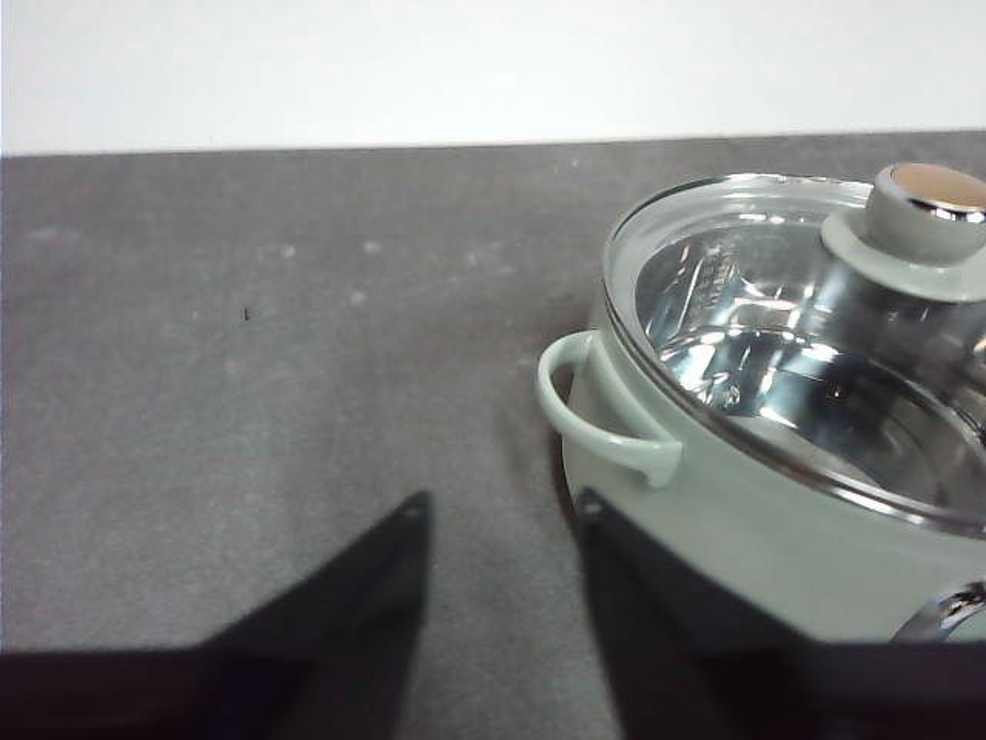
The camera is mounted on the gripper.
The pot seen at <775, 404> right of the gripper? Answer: Yes
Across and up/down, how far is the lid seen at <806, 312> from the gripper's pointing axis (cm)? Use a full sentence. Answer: The alignment correction needed for the lid seen at <806, 312> in the gripper's own frame is 17.5 cm right and 3.9 cm down.
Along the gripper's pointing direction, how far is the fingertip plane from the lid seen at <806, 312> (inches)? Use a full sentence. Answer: The approach depth from the fingertips to the lid seen at <806, 312> is about 11.0 in.
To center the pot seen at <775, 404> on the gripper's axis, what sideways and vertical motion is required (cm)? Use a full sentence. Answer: The sideways and vertical offset from the gripper's axis to the pot seen at <775, 404> is 16.6 cm right and 9.8 cm down.
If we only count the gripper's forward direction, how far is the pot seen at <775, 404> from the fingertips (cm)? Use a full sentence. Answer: Along the gripper's pointing direction, the pot seen at <775, 404> lies ahead of the fingertips by 28.0 cm.
